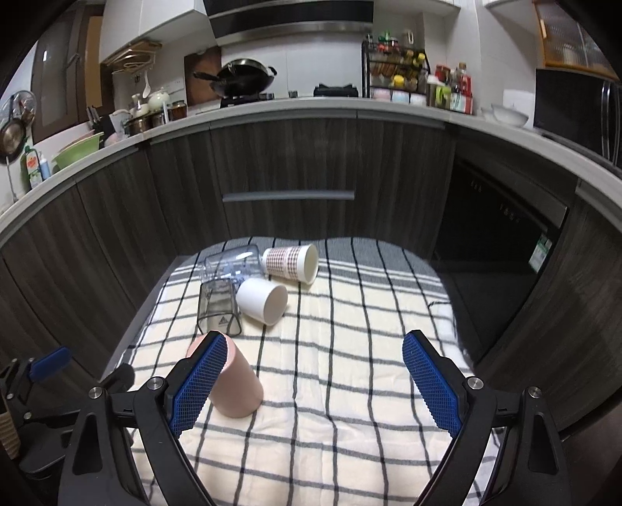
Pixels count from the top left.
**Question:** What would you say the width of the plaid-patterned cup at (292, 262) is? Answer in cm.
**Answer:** I'd estimate 6.0 cm.

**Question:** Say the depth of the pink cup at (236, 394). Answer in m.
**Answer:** Around 0.234 m.

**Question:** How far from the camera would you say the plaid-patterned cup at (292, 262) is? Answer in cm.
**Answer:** The camera is 43.0 cm from the plaid-patterned cup at (292, 262).

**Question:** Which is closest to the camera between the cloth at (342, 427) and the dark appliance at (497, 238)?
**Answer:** The nearer one is the cloth.

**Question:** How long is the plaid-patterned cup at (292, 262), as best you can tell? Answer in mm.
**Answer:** It's 108 mm long.

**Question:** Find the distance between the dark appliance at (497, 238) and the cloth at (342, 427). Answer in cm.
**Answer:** About 66.1 cm, straight-line.

